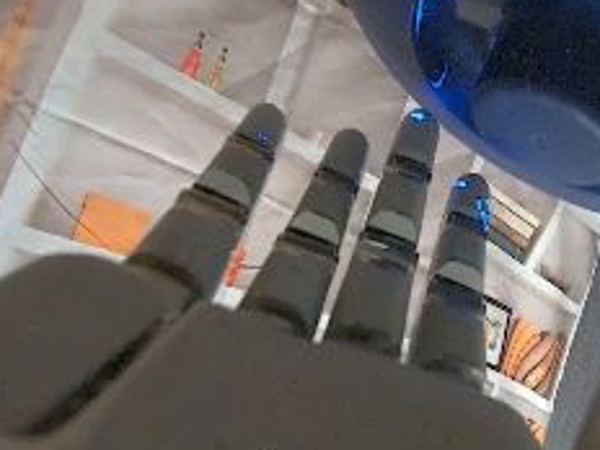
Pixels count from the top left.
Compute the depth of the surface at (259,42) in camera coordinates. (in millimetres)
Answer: About 594 millimetres
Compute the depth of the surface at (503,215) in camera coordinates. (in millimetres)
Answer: About 833 millimetres
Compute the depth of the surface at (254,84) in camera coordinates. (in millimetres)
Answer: About 596 millimetres
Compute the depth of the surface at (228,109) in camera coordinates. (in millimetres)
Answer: About 586 millimetres
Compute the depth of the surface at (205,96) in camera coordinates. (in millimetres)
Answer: About 571 millimetres
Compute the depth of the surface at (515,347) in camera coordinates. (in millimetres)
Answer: About 887 millimetres
